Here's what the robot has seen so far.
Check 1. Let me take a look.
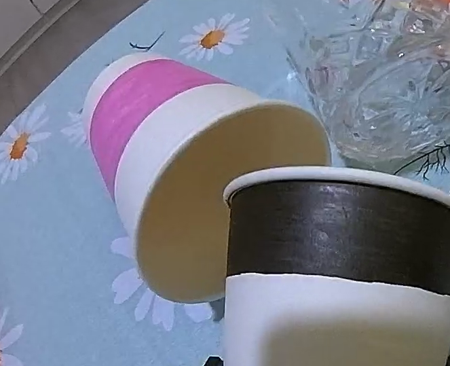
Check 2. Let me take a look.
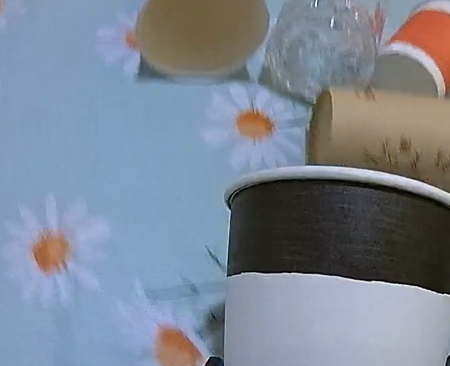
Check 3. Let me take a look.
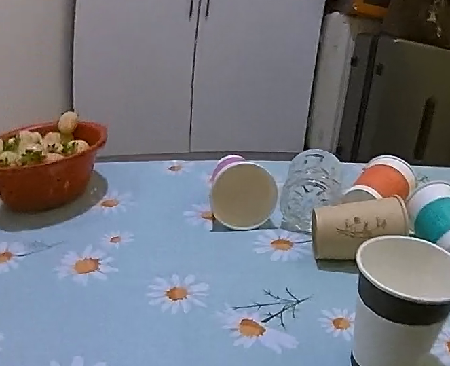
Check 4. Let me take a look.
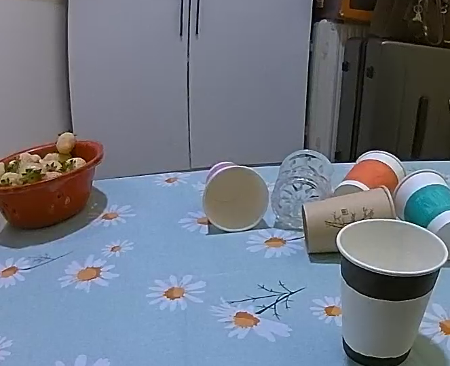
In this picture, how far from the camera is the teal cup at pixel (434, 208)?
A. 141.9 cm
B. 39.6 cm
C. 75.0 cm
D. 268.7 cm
B.
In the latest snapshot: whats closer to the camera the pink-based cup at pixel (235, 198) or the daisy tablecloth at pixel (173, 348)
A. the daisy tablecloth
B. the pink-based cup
A.
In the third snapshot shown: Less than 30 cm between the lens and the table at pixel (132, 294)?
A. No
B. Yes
A.
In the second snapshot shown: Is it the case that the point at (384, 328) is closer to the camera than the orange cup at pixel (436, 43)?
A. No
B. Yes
B.
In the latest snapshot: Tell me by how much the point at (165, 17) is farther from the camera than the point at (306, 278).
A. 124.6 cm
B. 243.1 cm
A.
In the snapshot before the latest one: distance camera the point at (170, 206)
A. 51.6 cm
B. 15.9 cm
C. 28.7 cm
A.
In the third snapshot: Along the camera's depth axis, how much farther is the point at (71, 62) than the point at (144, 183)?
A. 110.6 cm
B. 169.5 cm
A.
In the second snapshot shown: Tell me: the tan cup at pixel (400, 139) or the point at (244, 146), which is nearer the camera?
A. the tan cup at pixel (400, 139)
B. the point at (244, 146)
A.
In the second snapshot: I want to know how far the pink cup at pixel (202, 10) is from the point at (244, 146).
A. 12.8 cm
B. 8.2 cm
B.
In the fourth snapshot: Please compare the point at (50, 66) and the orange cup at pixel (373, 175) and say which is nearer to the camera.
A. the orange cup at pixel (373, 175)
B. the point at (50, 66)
A.
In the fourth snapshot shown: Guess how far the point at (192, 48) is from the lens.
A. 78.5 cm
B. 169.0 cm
B.
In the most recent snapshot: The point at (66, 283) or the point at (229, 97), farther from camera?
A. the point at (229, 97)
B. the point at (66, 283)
A.
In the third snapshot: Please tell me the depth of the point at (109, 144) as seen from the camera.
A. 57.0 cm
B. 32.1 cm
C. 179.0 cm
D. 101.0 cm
C.
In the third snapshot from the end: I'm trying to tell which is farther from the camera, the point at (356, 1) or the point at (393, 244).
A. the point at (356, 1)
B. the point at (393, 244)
A.
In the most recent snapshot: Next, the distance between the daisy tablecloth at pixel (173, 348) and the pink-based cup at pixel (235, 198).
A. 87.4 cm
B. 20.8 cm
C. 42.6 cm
B.
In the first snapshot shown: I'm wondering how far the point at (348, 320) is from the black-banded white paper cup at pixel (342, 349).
0.6 cm
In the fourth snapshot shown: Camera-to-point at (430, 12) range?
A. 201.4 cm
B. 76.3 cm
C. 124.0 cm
C.
